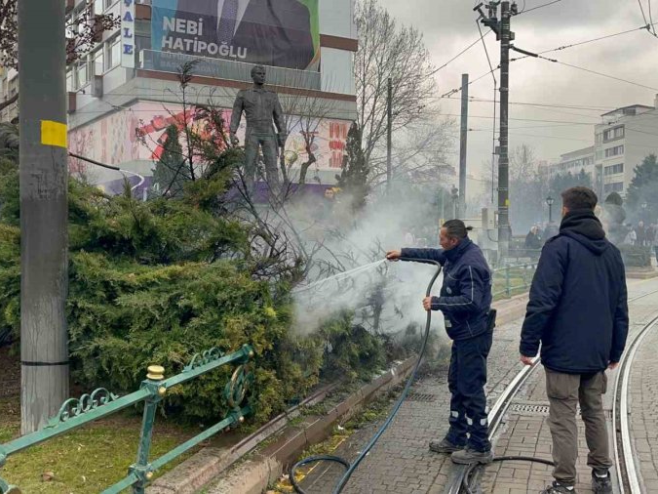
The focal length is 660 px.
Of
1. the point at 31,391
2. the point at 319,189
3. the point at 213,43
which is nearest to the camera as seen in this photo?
the point at 31,391

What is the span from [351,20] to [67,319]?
29529mm

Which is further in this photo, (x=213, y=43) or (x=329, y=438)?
(x=213, y=43)

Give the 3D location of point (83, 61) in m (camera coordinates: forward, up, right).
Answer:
(27.24, 7.60, -10.10)

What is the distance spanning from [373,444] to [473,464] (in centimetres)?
86

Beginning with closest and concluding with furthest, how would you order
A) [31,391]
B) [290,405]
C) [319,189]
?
[31,391] < [290,405] < [319,189]

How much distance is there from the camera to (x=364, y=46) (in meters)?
31.2

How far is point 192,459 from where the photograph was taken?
4106 millimetres

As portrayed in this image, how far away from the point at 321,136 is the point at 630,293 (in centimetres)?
1627

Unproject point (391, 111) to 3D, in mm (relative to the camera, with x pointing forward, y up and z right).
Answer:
(27674, 5691, 2634)

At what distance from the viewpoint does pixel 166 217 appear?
5468 millimetres

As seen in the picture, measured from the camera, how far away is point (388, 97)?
26117 mm

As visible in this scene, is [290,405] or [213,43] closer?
[290,405]

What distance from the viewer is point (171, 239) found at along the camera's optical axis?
527cm

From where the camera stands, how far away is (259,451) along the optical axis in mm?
4490

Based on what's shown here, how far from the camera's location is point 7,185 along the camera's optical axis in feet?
18.3

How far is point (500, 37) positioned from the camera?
1776cm

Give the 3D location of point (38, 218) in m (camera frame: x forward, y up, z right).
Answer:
(4.41, 0.19, -1.93)

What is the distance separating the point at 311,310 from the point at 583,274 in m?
2.15

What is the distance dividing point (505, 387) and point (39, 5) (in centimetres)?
562

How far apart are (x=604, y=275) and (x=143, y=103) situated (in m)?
25.4

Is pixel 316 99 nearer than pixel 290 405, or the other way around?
pixel 290 405

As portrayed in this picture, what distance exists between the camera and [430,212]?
18512mm
